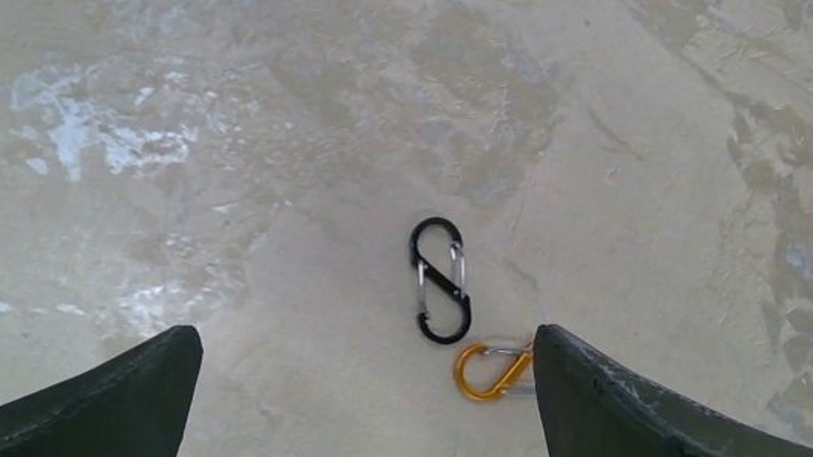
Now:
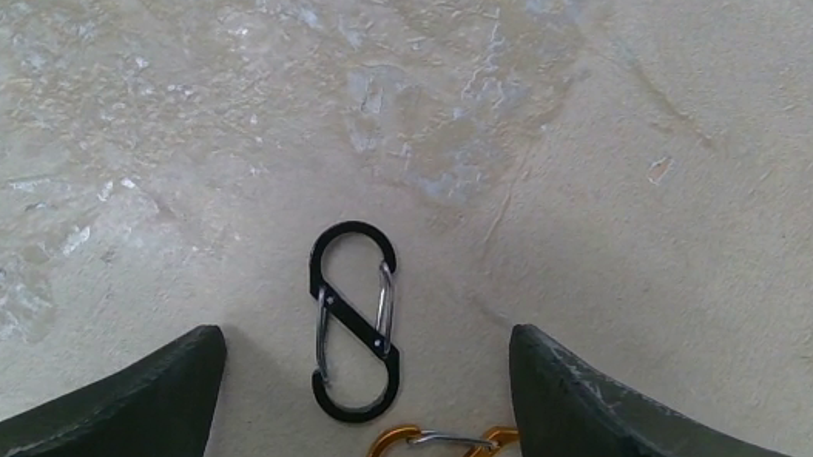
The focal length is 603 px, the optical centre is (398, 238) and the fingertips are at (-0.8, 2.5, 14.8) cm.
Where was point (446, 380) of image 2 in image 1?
[498, 314]
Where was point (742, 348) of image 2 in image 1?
[673, 283]
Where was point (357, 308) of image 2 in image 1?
[441, 272]
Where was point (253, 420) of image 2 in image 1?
[381, 349]
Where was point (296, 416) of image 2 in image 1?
[408, 344]
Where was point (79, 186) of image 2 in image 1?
[256, 206]
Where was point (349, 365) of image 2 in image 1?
[439, 308]
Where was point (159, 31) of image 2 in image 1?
[299, 105]
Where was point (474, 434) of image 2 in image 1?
[519, 348]
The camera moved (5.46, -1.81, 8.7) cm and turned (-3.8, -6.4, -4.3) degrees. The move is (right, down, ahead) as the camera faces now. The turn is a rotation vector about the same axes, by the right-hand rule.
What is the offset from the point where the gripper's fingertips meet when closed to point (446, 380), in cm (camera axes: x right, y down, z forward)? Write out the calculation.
Match in image 1: (498, 314)
Lens distortion: small
With the camera's turn undone = (498, 314) rotated by (3.8, 6.4, 4.3) degrees = (563, 285)
Parallax in x = 563 - 446 = 117 px
Pixels from centre = 563 - 398 = 165 px
Depth = (focal length × move right - pixels from centre × move ahead) / parallax = (603 × 5.46 - 165 × 8.7) / 117 = (3292.38 - 1435.5) / 117 = 1856.88 / 117 = 15.9 cm
Right of the camera = (x - centre x) × depth / focal length = (446 - 398) × 15.9 / 603 = 1.3 cm
Down from the camera = (y - centre y) × depth / focal length = (380 - 238) × 15.9 / 603 = 3.7 cm
From the fingertips = (right, down, depth) - fingertips = (1.3, 3.7, 15.9) - (-0.8, 2.5, 14.8) = (2.1, 1.2, 1.1) cm
Is that point where the fingertips would close? maybe
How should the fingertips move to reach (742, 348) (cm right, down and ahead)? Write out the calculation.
Match in image 1: (673, 283)
Lens distortion: small
With the camera's turn undone = (673, 283) rotated by (3.8, 6.4, 4.3) degrees = (755, 269)
Parallax in y = 269 - 348 = -79 px
Pixels from centre = 269 - 238 = 31 px
Depth = (focal length × move down - pixels from centre × move ahead) / parallax = (603 × (-1.81) - 31 × 8.7) / (-79) = (-1091.43 - 269.7) / (-79) = -1361.13 / (-79) = 17.2 cm
Right of the camera ≈ 10.0 cm
Down from the camera ≈ 3.2 cm
From the fingertips = (right, down, depth) - fingertips = (10.0, 3.2, 17.2) - (-0.8, 2.5, 14.8) = (10.8, 0.7, 2.4) cm
Is that point where the fingertips would close? no
